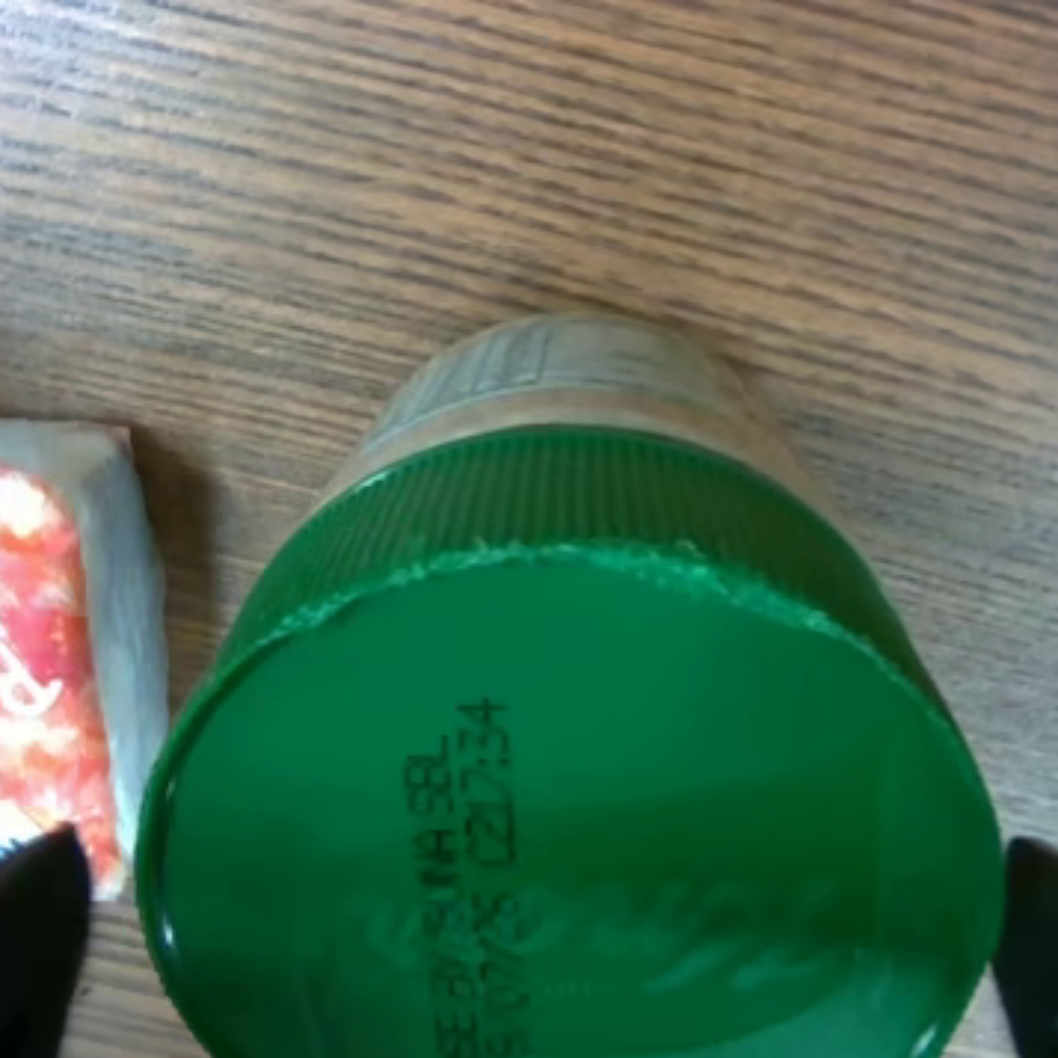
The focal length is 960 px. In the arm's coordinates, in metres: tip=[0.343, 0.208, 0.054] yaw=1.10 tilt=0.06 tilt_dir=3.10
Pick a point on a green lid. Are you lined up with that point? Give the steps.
Green lid: pixel (570, 825)
Where the gripper would land: (536, 884)
Error right in the image ≈ 0.003 m
Error up in the image ≈ 0.022 m
Image right, in the arm's axes = (cos(yaw), sin(yaw)) = (cos(1.10), sin(1.10)) = (0.454, 0.891)
Image up, in the arm's axes = (-sin(yaw), cos(yaw)) = (-0.891, 0.454)
Move = error right × image right + error up × image up = 0.003 × (0.454, 0.891) + 0.022 × (-0.891, 0.454) = (-0.018, 0.013) m
Target = tip + move = (0.343, 0.208) + (-0.018, 0.013) = (0.325, 0.221) m
Distance to move = √((-0.018)² + 0.013²) = 0.022 m
Lined up (within 0.02 m)? 0.022 ≥ 0.02, so no
